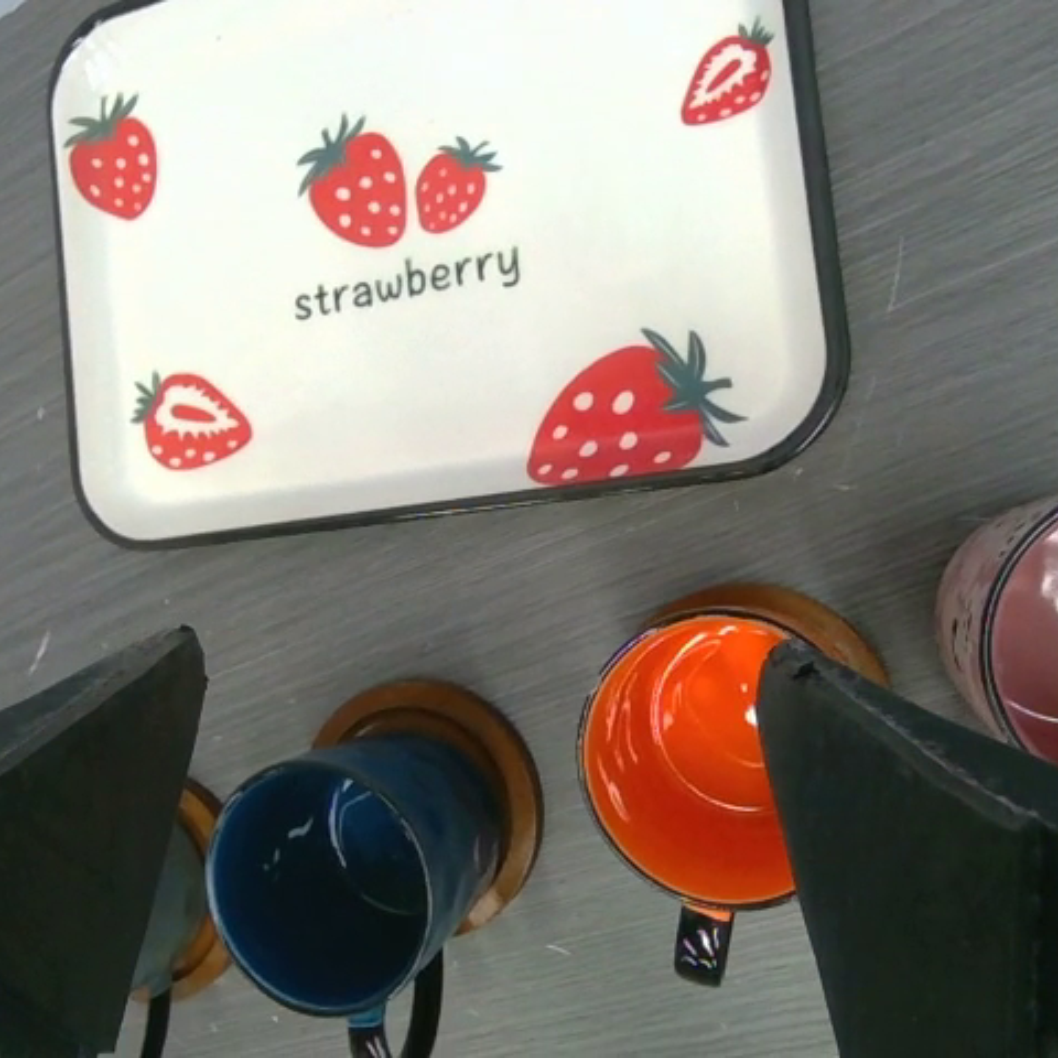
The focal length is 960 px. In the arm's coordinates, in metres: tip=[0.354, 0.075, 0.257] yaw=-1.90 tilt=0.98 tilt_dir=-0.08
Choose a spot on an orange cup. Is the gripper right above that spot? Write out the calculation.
Orange cup: pixel (671, 754)
Where the gripper would land: (650, 630)
Offset right in the image ≈ -0.005 m (as if seen from straight overhead; perspective puts the point's pixel right of the landing spot)
Offset up in the image ≈ -0.048 m
Image right, in the arm's axes = (cos(yaw), sin(yaw)) = (cos(-1.90), sin(-1.90)) = (-0.323, -0.946)
Image up, in the arm's axes = (-sin(yaw), cos(yaw)) = (0.946, -0.323)
Move = offset right × image right + offset up × image up = -0.005 × (-0.323, -0.946) + (-0.048) × (0.946, -0.323) = (-0.044, 0.020) m
Target = tip + move = (0.354, 0.075) + (-0.044, 0.020) = (0.310, 0.095) m
Distance to move = √((-0.044)² + 0.020²) = 0.048 m
Lined up (within 0.02 m)? 0.048 ≥ 0.02, so no
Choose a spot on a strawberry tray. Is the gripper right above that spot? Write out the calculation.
Strawberry tray: pixel (448, 225)
Where the gripper would land: (650, 630)
Offset right in the image ≈ -0.101 m
Offset up in the image ≈ 0.171 m
Image right, in the arm's axes = (cos(yaw), sin(yaw)) = (cos(-1.90), sin(-1.90)) = (-0.323, -0.946)
Image up, in the arm's axes = (-sin(yaw), cos(yaw)) = (0.946, -0.323)
Move = offset right × image right + offset up × image up = -0.101 × (-0.323, -0.946) + 0.171 × (0.946, -0.323) = (0.194, 0.040) m
Target = tip + move = (0.354, 0.075) + (0.194, 0.040) = (0.548, 0.115) m
Distance to move = √(0.194² + 0.040²) = 0.198 m
Lined up (within 0.02 m)? 0.198 ≥ 0.02, so no
